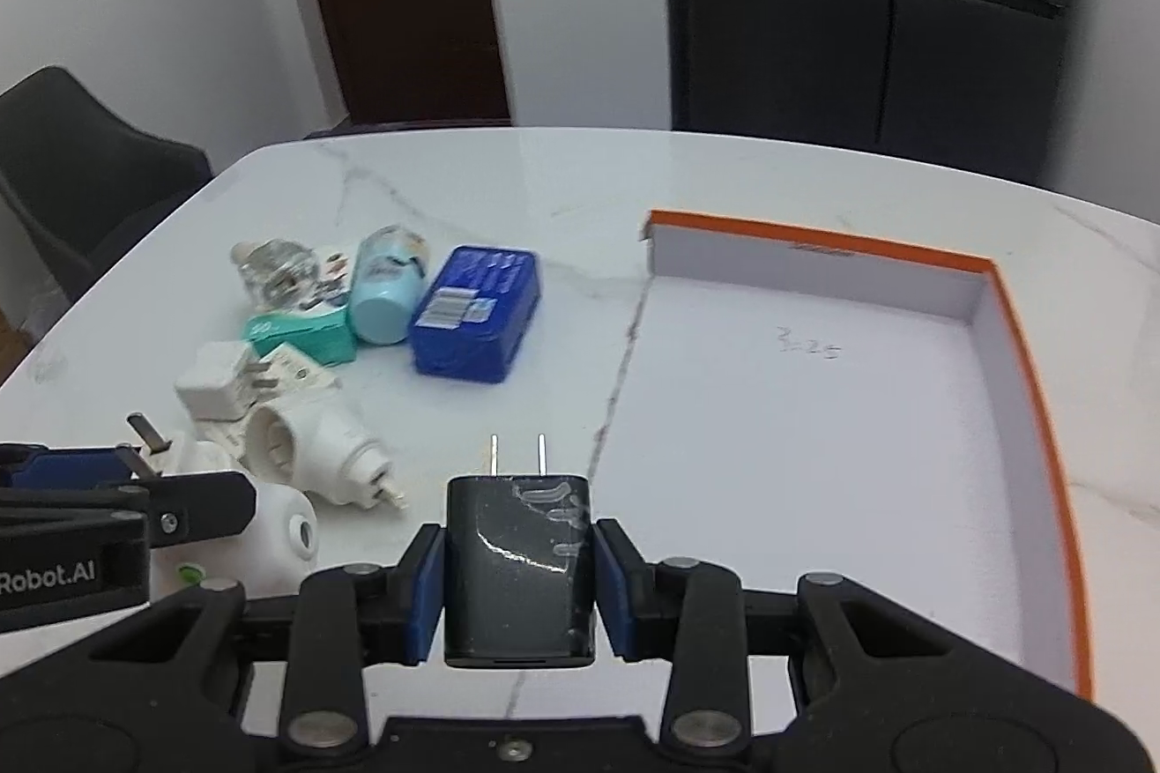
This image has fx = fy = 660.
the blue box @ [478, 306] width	6.2cm
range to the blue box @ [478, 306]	37.7cm
